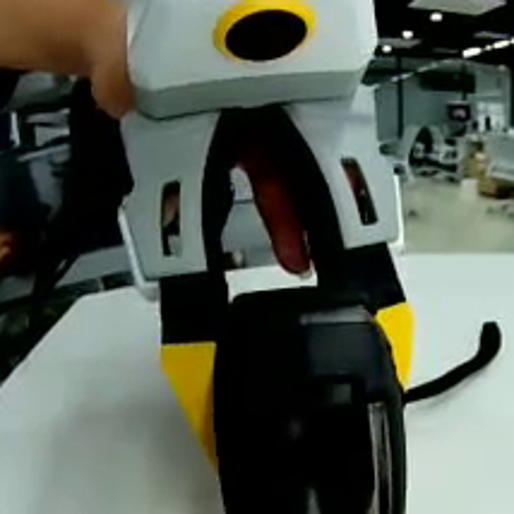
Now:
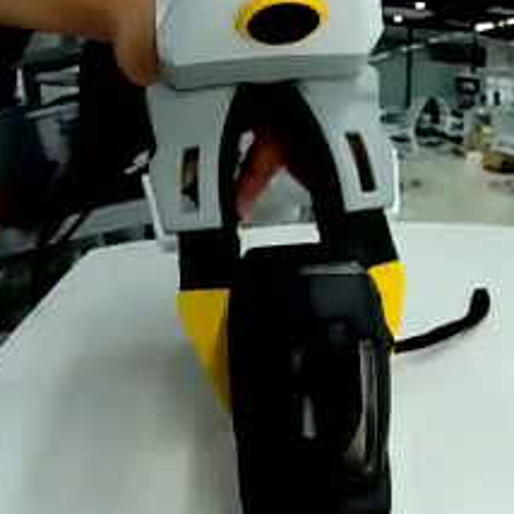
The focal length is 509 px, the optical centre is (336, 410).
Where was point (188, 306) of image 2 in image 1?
[172, 361]
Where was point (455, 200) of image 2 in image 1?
[452, 229]
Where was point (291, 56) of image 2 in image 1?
[278, 75]
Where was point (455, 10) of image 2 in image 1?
[442, 37]
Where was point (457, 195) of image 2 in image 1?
[454, 224]
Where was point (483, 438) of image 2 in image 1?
[501, 483]
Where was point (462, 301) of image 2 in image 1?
[471, 338]
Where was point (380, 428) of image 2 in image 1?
[395, 500]
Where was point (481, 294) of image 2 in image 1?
[490, 328]
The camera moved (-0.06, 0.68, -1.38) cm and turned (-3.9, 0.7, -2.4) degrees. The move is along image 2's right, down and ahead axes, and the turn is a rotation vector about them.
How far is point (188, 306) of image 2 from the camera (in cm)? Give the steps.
In image 1: (172, 361)
Lens distortion: too large to triangulate
Depth by eye ~ 17.4 cm
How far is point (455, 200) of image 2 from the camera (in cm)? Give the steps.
In image 1: (452, 229)
Lens distortion: too large to triangulate
Depth by eye ~ 345.1 cm
